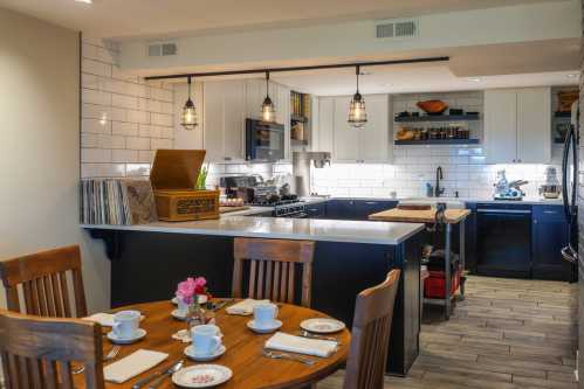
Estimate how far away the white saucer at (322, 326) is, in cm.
213.7
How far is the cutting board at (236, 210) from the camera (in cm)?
516.6
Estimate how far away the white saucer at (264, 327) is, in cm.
211.0
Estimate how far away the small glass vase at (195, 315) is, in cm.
201.0
